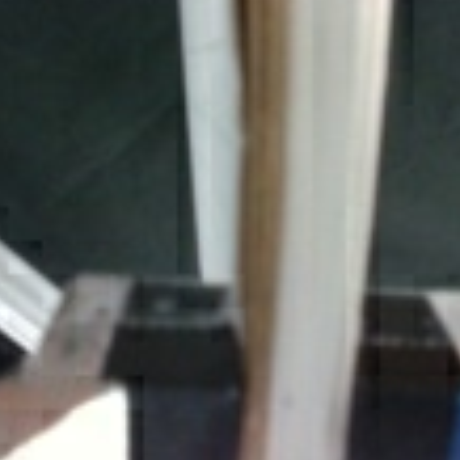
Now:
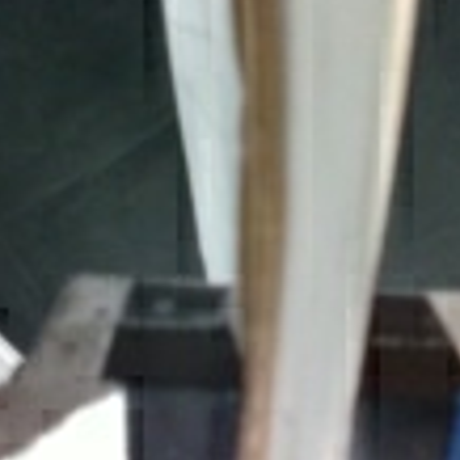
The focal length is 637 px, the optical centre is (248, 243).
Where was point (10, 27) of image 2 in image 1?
[30, 42]
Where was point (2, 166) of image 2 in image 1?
[34, 164]
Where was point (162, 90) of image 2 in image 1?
[160, 76]
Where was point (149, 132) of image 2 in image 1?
[154, 114]
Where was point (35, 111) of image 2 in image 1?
[58, 111]
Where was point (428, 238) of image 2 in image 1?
[399, 169]
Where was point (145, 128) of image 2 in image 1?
[150, 111]
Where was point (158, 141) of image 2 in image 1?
[162, 120]
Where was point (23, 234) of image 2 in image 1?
[58, 223]
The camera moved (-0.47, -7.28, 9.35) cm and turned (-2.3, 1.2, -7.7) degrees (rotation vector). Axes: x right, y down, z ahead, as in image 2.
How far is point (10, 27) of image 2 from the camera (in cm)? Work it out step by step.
Same point in image 1: (30, 42)
Lens distortion: too large to triangulate
Estimated depth ≈ 50.2 cm
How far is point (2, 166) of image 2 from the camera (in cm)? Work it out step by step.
Same point in image 1: (34, 164)
Lens distortion: small
Without the rotation = (34, 164) rotated by (2.3, -1.2, 7.7) degrees = (32, 108)
Parallax in y = 108 - 166 = -58 px
Pixels from centre = 108 - 243 = -135 px
Depth = (focal length × move down - pixels from centre × move ahead) / parallax = (637 × (-7.28) - (-135) × 9.35) / (-58) = (-4637.36 - (-1262.25)) / (-58) = -3375.11 / (-58) = 58.2 cm
